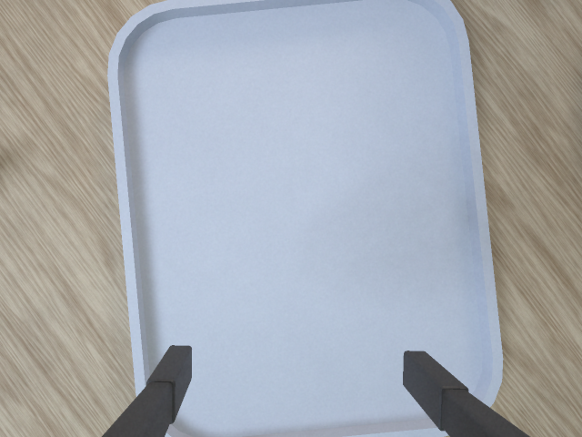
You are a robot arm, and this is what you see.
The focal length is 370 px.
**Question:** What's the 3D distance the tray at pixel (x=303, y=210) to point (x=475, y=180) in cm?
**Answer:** Around 11.4 cm, point to point.

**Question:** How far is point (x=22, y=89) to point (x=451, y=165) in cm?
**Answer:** Looks like 30.3 cm.

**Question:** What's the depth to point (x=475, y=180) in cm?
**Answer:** The depth is 25.7 cm.

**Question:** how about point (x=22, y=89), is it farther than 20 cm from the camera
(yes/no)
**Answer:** yes

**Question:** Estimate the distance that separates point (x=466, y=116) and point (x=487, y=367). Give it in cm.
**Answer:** roughly 16.6 cm

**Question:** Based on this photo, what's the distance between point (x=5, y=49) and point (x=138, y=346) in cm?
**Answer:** approx 22.5 cm

